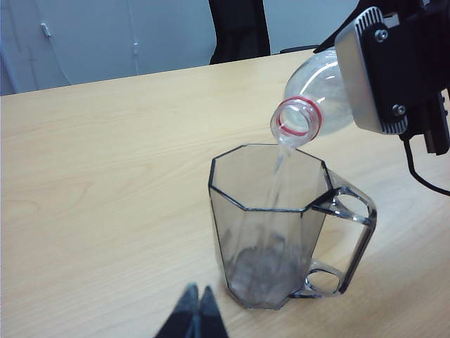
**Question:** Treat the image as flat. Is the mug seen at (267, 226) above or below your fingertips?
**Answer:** above

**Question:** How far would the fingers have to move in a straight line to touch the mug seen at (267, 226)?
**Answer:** 3.8 inches

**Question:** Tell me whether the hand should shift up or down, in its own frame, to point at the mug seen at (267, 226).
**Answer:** down

